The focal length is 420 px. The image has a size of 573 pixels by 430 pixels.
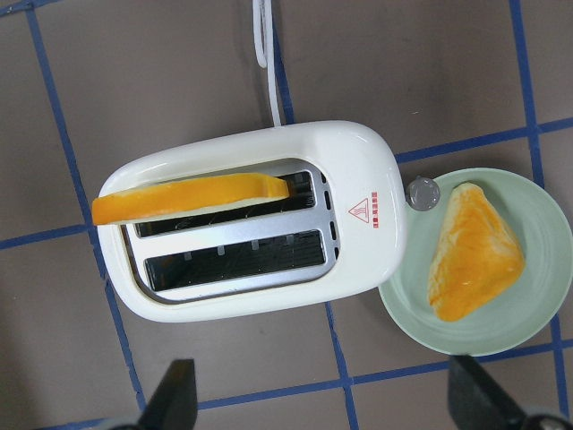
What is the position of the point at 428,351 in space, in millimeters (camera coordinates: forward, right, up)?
(468, 157, -154)

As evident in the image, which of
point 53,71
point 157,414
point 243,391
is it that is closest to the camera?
point 157,414

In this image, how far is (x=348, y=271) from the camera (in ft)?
0.964

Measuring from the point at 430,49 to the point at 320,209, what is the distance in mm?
237

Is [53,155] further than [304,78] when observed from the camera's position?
Yes

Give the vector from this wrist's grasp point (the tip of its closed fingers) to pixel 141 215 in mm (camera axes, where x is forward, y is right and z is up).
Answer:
(60, -89, 57)

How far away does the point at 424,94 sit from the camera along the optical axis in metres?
0.424

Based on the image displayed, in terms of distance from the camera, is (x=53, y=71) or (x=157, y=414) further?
(x=53, y=71)

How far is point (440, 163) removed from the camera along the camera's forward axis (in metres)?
0.434

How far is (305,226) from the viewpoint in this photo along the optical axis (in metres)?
0.293

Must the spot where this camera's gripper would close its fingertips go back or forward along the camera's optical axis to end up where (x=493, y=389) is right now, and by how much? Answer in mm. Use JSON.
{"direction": "back", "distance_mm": 41}

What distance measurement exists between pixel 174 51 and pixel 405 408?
47.0 centimetres

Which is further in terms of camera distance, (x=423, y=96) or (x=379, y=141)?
(x=423, y=96)

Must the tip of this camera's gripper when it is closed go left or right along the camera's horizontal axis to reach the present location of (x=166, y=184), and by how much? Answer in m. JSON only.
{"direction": "left", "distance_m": 0.076}

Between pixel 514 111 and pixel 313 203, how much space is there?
0.266 metres

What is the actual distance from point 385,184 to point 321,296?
9.0 cm

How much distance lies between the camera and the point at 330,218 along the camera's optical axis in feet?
0.956

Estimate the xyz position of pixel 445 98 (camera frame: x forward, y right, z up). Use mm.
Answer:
(423, 159, 118)

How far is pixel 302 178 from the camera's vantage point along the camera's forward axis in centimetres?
29.2

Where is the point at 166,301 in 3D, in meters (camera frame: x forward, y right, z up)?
(0.309, -0.090, -0.064)

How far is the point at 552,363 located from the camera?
0.462 metres

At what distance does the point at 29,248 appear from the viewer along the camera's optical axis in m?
0.479

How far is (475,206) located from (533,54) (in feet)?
0.537

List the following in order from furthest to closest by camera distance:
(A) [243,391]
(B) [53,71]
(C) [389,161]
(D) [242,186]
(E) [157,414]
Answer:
(A) [243,391], (B) [53,71], (C) [389,161], (D) [242,186], (E) [157,414]

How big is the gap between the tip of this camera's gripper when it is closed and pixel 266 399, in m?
0.370

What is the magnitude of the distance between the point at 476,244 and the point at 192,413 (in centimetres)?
33.4

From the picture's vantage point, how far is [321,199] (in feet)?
0.950
